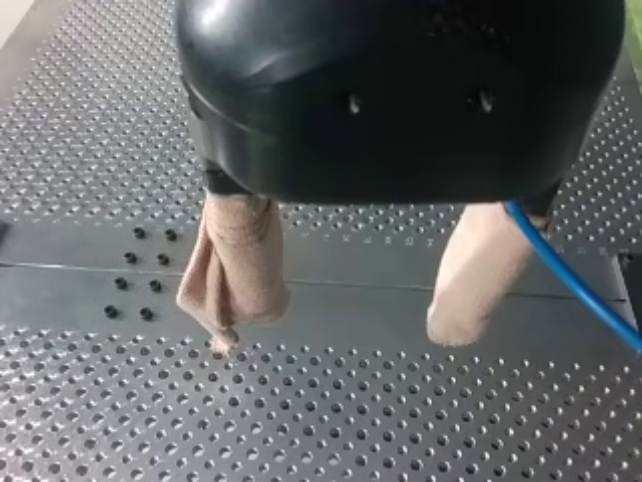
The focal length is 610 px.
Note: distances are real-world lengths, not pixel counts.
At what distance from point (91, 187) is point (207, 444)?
0.307 m

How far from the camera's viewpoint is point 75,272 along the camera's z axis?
1.819ft

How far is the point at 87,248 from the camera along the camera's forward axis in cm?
57.2

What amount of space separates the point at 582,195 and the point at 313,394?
345 millimetres

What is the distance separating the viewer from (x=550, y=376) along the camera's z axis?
0.484 meters

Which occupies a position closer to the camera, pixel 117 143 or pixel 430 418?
pixel 430 418

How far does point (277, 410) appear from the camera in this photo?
18.37 inches

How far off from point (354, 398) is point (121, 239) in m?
0.269

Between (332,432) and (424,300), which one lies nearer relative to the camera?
(332,432)

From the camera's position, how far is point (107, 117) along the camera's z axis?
0.698m

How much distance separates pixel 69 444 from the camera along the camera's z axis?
0.450 metres

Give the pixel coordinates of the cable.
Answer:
(620, 322)

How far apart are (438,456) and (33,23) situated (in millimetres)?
751

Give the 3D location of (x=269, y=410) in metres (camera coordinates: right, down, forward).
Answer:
(-0.039, 0.131, 0.467)

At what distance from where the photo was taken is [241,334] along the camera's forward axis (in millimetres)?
509

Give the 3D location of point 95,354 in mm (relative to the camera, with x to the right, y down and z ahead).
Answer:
(-184, 93, 499)

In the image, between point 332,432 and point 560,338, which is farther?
point 560,338

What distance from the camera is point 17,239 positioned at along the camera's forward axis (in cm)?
57.9
